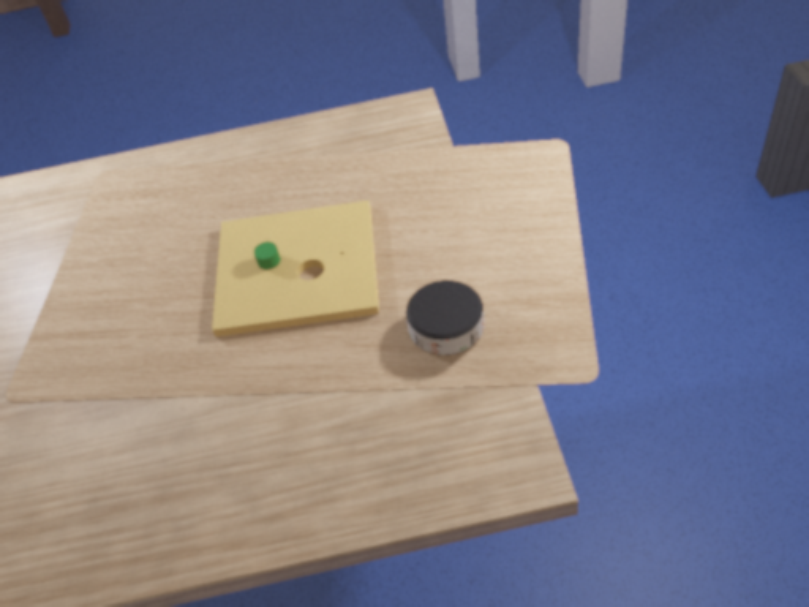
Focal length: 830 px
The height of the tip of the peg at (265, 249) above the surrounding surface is 20 millimetres.
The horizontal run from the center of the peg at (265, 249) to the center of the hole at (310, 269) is 56 millimetres.
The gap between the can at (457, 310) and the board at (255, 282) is 38 millimetres.
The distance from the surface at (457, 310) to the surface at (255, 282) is 255 millimetres.
